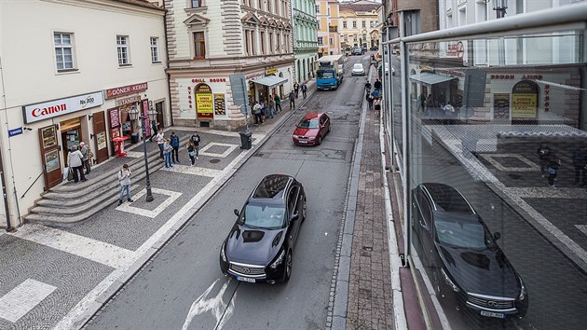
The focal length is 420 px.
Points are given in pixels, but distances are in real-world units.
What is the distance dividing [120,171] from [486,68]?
16.8 meters

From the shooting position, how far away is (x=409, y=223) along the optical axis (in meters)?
4.18

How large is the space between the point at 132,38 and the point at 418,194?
2489 cm

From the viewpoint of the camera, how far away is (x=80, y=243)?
13852mm

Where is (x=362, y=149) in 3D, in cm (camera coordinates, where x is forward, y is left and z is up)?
(2333, -383, 85)

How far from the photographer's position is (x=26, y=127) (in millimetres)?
16266

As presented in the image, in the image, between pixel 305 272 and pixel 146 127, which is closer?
pixel 305 272

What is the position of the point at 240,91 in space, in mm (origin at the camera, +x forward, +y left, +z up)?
(23938, 2982, 4144)

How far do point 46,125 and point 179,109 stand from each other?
12.8 metres

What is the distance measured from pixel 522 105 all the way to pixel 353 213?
13.3 m

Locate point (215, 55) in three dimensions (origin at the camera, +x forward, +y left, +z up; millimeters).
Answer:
(28281, 5207, 7328)

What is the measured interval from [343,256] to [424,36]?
9876mm

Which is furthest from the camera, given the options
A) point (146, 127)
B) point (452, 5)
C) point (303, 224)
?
point (146, 127)

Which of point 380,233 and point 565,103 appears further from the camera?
point 380,233

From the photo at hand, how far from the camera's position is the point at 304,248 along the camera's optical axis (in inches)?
499

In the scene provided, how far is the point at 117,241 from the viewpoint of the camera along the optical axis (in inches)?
545

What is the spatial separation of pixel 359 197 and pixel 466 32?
14766 millimetres

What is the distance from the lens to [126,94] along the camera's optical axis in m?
23.5

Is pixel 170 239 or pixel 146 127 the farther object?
pixel 146 127

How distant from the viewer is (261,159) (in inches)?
885

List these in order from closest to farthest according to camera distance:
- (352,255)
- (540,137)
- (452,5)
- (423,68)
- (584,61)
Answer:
(584,61)
(540,137)
(423,68)
(352,255)
(452,5)

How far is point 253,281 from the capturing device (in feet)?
33.8

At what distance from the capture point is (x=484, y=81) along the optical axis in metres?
2.14
